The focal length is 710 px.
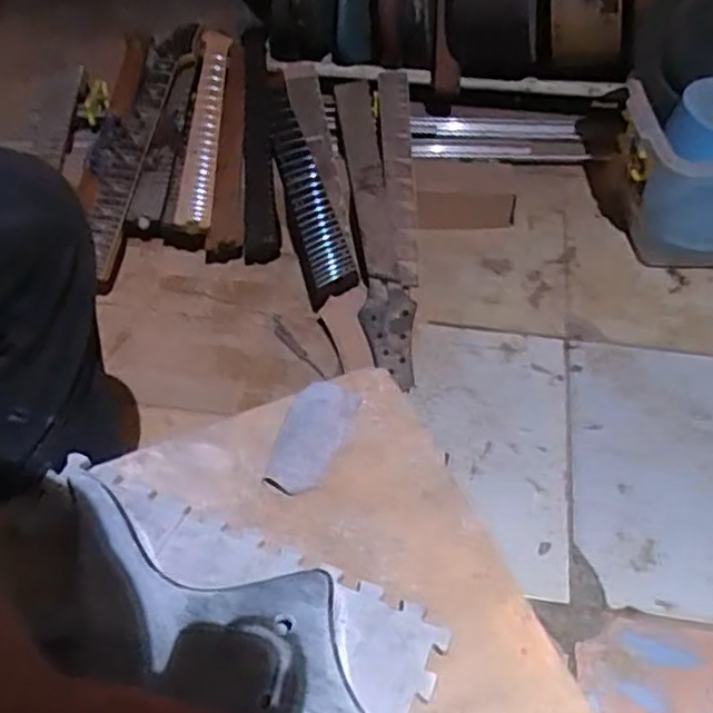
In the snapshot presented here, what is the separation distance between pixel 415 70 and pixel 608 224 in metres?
0.491

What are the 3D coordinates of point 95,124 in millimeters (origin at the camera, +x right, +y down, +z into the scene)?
(-492, -438, 1320)

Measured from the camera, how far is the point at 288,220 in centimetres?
119.0

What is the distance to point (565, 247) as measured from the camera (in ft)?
4.015

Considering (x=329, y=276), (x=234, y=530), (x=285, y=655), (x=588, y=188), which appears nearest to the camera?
(x=285, y=655)

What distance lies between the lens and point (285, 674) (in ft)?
1.360

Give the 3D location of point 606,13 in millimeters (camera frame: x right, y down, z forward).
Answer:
(414, -566, 1140)

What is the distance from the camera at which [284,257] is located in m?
1.188

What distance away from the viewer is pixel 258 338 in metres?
1.101

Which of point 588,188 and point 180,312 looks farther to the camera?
point 588,188

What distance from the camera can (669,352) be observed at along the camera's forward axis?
1081 millimetres

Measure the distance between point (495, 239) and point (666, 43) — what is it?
1.307ft

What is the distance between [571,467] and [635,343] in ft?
0.869

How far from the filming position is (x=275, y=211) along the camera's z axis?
47.01 inches

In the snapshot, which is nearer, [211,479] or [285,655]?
[285,655]

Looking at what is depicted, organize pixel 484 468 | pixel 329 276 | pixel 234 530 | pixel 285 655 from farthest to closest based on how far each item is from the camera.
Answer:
1. pixel 329 276
2. pixel 484 468
3. pixel 234 530
4. pixel 285 655

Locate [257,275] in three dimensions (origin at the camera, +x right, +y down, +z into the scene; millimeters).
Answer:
(-165, -136, 1183)

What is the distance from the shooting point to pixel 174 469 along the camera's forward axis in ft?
1.791

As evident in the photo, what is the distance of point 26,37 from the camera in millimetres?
1521

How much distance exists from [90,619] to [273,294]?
0.757 m

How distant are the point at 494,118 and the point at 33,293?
114.1cm

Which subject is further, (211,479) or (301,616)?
(211,479)

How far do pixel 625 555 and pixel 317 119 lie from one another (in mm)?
920
